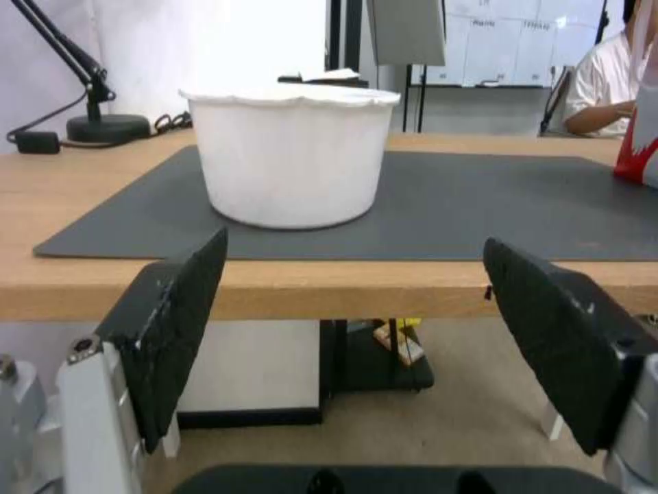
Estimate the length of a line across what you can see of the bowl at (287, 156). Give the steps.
True size ≈ 19.0 cm
Edge pixels: (199, 156), (382, 156)
Size in pixels = 382 - 199 = 183 px
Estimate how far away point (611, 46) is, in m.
1.805
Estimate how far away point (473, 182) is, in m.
0.510
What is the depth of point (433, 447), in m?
1.133
